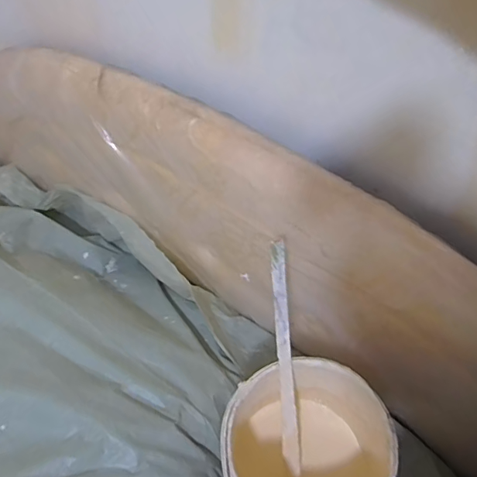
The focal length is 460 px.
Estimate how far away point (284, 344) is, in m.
0.509
